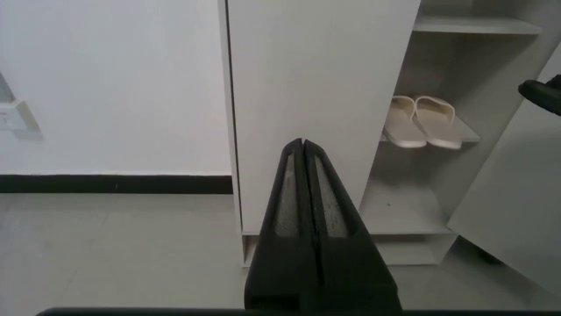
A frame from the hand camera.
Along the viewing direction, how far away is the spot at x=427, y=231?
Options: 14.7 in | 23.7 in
23.7 in

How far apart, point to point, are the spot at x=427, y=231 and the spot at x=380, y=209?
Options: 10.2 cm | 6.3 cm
10.2 cm

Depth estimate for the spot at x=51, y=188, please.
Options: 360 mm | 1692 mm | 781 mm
781 mm

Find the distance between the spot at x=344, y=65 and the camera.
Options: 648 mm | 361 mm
361 mm

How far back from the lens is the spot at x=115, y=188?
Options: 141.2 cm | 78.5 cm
78.5 cm

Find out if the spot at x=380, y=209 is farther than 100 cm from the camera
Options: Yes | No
No

